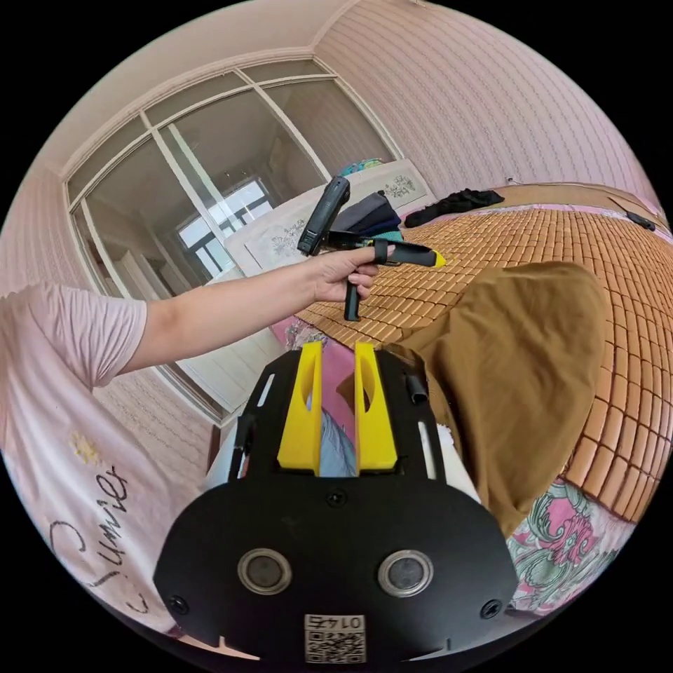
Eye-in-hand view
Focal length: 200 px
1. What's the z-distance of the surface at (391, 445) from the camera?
about 6.1 cm
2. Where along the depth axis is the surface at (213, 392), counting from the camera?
about 125.8 cm
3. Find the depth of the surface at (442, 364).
about 19.3 cm
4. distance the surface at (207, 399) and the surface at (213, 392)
about 19.1 cm
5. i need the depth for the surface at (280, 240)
about 108.2 cm
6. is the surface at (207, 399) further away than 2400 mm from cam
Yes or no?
no
